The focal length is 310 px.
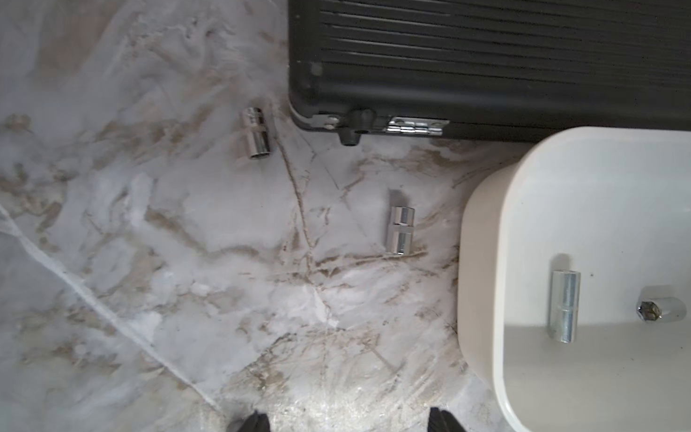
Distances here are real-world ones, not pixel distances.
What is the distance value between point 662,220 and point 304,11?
11.64 inches

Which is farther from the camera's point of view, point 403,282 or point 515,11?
point 403,282

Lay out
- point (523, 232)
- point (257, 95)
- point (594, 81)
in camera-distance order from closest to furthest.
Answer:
point (594, 81), point (257, 95), point (523, 232)

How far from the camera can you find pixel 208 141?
7.92 inches

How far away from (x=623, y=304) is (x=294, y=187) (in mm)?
266

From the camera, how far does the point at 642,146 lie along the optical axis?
0.178m

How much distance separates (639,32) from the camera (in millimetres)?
173

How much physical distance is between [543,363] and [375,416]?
0.434 ft

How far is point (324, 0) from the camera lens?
147 mm

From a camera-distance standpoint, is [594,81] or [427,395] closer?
[594,81]

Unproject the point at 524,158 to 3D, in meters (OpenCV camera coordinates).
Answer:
(0.089, -0.026, 0.159)

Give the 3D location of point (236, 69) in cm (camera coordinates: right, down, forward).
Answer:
(-6.7, -8.3, 20.4)

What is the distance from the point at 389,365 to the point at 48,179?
23.6 centimetres

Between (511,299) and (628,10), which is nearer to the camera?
(628,10)

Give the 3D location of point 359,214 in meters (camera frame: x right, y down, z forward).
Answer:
(0.009, 0.000, 0.213)

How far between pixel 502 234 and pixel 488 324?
4.4cm

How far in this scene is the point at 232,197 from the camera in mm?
202

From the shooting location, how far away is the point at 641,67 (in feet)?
0.568

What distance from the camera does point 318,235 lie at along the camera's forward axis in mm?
209

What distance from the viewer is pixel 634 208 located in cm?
24.0

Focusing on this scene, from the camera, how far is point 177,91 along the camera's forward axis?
0.654 ft

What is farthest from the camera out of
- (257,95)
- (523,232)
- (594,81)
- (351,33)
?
(523,232)

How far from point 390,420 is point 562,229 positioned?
18.3 cm
